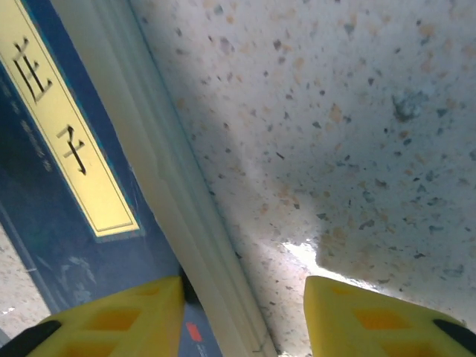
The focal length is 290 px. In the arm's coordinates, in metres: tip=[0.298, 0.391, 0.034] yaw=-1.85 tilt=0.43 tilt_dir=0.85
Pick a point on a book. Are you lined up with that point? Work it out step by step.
Book: pixel (44, 186)
Where the gripper would land: (262, 260)
Gap right in the image ≈ -0.109 m
Gap up in the image ≈ 0.020 m
Image right, in the arm's axes = (cos(yaw), sin(yaw)) = (cos(-1.85), sin(-1.85)) = (-0.276, -0.961)
Image up, in the arm's axes = (-sin(yaw), cos(yaw)) = (0.961, -0.276)
Move = gap right · image right + gap up · image up = -0.109 · (-0.276, -0.961) + 0.020 · (0.961, -0.276) = (0.049, 0.099) m
Target = tip + move = (0.298, 0.391) + (0.049, 0.099) = (0.347, 0.490) m
Distance to move = √(0.049² + 0.099²) = 0.110 m
Lined up (within 0.02 m)? 0.110 ≥ 0.02, so no
